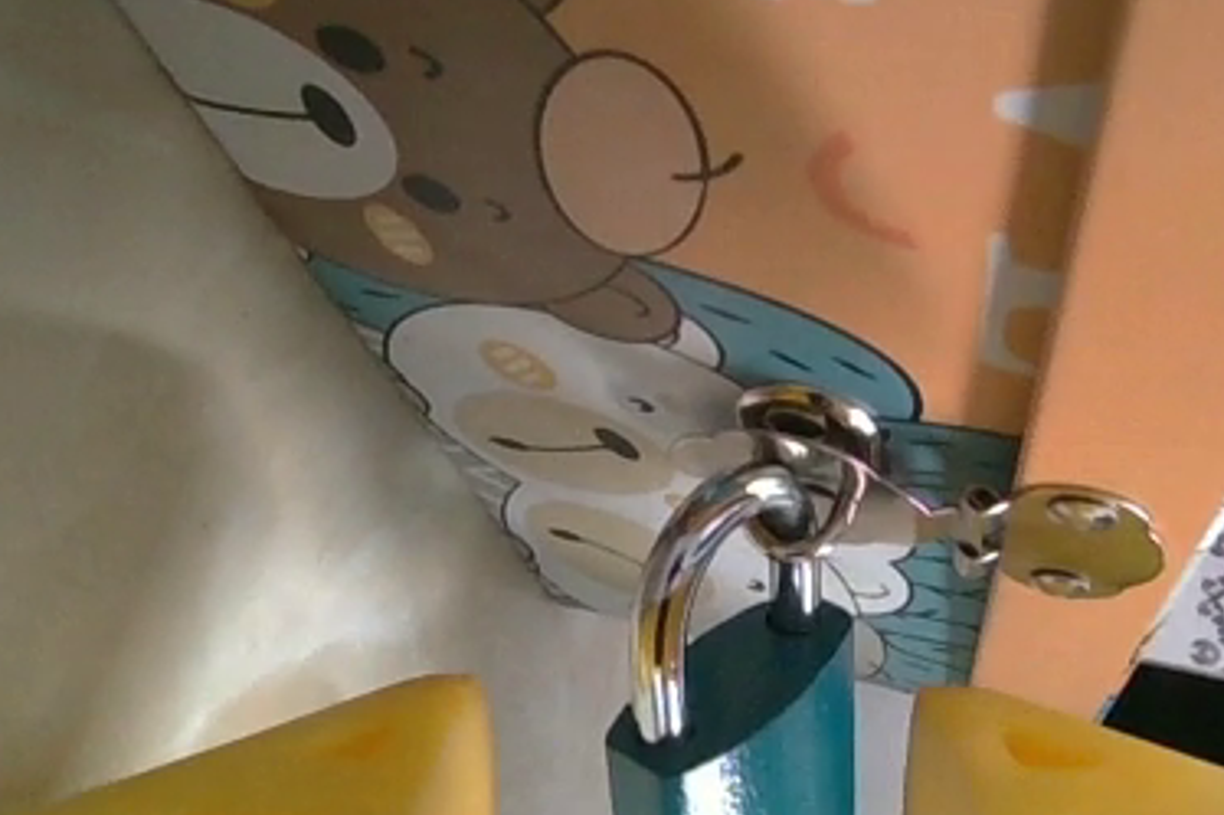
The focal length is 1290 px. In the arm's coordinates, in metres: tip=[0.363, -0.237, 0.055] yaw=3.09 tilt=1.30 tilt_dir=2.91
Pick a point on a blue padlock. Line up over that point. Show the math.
Blue padlock: at (734, 793)
Where the gripper would land: (652, 736)
Gap right in the picture ~ 0.002 m
Gap up in the picture ~ -0.008 m
Picture right, in the arm's axes = (cos(yaw), sin(yaw)) = (cos(3.09), sin(3.09)) = (-0.999, 0.052)
Picture up, in the arm's axes = (-sin(yaw), cos(yaw)) = (-0.052, -0.999)
Move = gap right * picture right + gap up * picture up = 0.002 * (-0.999, 0.052) + (-0.008) * (-0.052, -0.999) = (-0.002, 0.008) m
Target = tip + move = (0.363, -0.237) + (-0.002, 0.008) = (0.361, -0.229) m
Distance to move = sqrt((-0.002)**2 + 0.008**2) = 0.008 m
Lined up before moving (within 0.02 m)? 0.008 < 0.02, so yes
